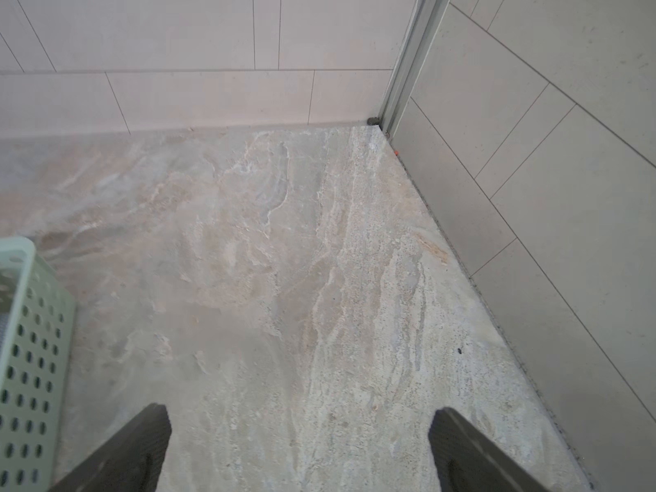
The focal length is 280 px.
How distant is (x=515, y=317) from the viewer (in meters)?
0.358

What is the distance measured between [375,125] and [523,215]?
296 millimetres

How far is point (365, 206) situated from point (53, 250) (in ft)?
1.294

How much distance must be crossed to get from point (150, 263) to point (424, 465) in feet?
1.111

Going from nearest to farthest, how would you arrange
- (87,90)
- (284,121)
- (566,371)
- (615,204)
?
1. (615,204)
2. (566,371)
3. (87,90)
4. (284,121)

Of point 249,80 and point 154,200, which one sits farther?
point 249,80

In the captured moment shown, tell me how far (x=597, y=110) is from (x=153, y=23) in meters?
0.485

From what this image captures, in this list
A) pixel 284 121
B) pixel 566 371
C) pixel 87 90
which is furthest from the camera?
pixel 284 121

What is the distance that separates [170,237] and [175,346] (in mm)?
129

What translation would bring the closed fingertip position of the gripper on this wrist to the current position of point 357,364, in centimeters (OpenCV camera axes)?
(3.7, 6.0, 19.1)

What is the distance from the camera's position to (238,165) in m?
0.417

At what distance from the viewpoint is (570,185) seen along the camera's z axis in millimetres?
299

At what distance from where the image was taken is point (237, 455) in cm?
22.5

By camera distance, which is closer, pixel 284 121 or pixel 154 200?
pixel 154 200

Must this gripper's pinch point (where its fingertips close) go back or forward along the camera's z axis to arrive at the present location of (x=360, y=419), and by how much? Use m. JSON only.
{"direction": "forward", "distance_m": 0.164}

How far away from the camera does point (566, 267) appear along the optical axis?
1.005ft

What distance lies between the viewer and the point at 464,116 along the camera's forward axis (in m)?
0.411

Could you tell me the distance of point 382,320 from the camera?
31.6 centimetres

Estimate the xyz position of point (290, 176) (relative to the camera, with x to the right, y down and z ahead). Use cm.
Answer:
(-6.0, -9.9, 42.2)

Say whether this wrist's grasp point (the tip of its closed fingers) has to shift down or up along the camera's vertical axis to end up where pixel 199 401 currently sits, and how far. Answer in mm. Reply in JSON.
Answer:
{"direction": "down", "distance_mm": 81}

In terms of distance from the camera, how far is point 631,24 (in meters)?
0.256

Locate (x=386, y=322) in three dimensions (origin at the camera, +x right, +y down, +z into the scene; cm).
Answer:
(6.4, 8.1, 31.5)

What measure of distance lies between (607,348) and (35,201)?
0.650 m

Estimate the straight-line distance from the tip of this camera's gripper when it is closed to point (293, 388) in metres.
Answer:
0.185

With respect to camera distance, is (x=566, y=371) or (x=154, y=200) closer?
(x=566, y=371)

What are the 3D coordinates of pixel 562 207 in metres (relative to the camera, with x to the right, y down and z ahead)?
(0.237, -0.037, 0.307)

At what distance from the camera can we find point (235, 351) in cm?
26.9
